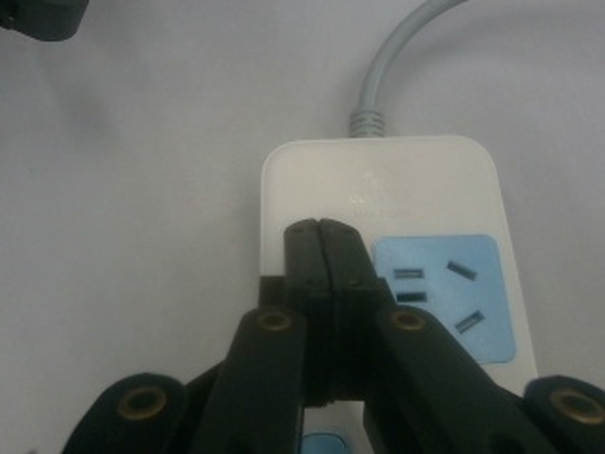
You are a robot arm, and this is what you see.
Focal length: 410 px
Could you work out the distance between the surface at (432, 330) and the surface at (556, 222) (cm)? Just the number.

10.7

Estimate depth: the surface at (199, 261). [cm] Just the number.

14.5

Looking from the camera, how much further away is the surface at (556, 222) than the surface at (432, 330) (cm)? Just the number.

8.0

How far into the scene is the surface at (129, 356), counting from the camera (cm)? Just the number.

13.4

Is it more than 34 cm from the camera to the surface at (120, 210)?

no

